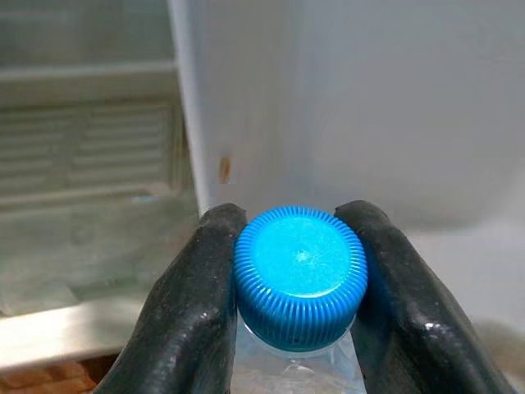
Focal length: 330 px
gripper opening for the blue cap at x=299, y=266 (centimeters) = 3
